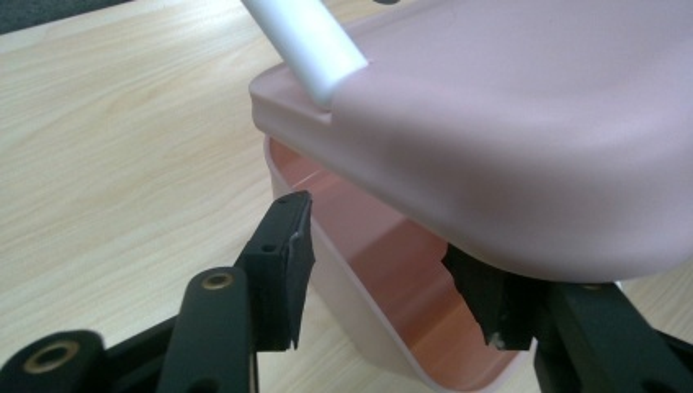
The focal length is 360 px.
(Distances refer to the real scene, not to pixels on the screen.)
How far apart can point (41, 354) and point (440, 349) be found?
261mm

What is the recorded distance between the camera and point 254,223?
0.285 m

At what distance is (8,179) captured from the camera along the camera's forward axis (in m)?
0.263

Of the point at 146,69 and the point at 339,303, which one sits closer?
the point at 339,303

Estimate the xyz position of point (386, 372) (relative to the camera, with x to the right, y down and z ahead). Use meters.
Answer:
(0.029, 0.128, 0.257)

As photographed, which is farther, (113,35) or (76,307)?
(113,35)

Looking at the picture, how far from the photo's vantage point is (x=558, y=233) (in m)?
0.061

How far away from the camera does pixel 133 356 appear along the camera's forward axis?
0.061m

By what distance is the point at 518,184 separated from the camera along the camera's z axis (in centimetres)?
6.0

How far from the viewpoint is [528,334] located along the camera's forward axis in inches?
3.08

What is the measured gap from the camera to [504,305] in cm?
7.6

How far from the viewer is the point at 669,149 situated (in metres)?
0.055

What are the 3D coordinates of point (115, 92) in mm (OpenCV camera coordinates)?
(-201, -90, 306)

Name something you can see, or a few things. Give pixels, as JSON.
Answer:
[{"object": "box wall", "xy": [360, 295]}, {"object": "lid", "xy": [530, 123]}]

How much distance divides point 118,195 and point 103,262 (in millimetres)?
52

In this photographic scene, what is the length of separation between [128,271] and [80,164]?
97mm

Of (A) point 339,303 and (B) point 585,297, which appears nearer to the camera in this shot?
(B) point 585,297

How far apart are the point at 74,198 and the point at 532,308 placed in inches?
12.27
